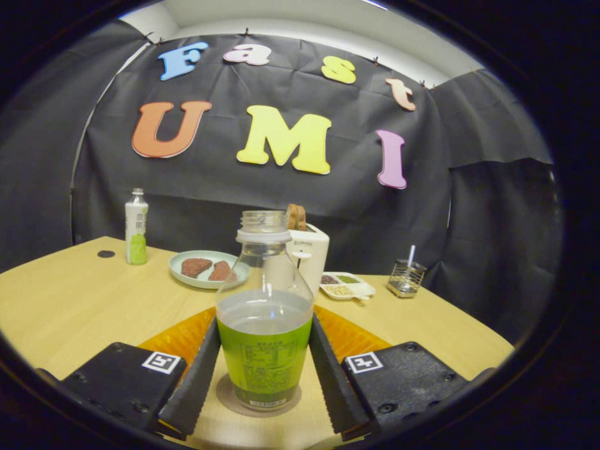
What's the range from the camera to the white-and-green bottle at 136,228?
1: 0.143m
2: 0.377m
3: 0.088m
4: 0.232m
2
What's the depth to the pale plate at 187,278?
1: 0.658m
2: 1.224m
3: 2.279m
4: 0.353m
4
Tell me the distance between the camera and the white toaster at 313,253.
1: 0.770m
2: 0.389m
3: 0.196m
2
Estimate the camera's range to point 197,167.
1: 0.619m
2: 1.152m
3: 0.179m
4: 0.332m
1
In this photo, does the small black disc at 105,254 lie less than 0.8m from the point the shot was taken from?
1: Yes
2: No
1
Between point 192,192 and point 314,278, which is nearer the lens?
1: point 314,278
2: point 192,192
1
Could you check if point 381,195 is closer to the camera than 0.4m?
1: Yes
2: No
2
For this image, determine the depth of point 122,148.
1: 0.849m
2: 0.506m
2
